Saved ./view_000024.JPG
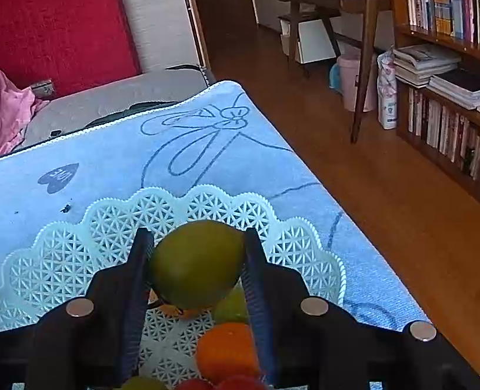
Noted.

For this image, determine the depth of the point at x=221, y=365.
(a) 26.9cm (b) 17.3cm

b

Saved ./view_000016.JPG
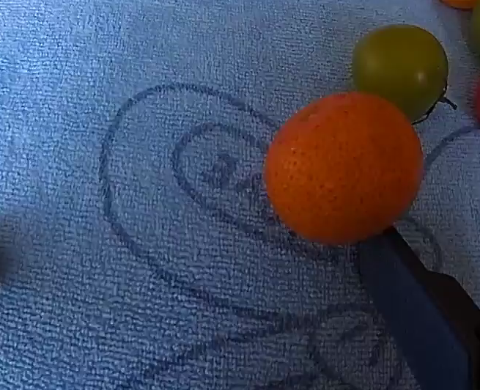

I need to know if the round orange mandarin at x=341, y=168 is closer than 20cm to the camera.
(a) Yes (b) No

a

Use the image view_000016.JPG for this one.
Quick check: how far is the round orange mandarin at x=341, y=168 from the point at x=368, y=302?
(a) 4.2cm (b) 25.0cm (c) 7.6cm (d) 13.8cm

a

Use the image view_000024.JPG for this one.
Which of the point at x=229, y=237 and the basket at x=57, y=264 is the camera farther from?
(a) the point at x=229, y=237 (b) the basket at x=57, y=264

b

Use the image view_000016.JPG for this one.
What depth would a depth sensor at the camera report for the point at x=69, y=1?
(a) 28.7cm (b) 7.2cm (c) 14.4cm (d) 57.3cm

c

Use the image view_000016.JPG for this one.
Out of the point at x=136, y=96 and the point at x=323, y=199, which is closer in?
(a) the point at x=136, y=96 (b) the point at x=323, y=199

b

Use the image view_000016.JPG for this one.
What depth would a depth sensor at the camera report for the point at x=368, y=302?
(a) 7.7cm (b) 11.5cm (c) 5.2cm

b

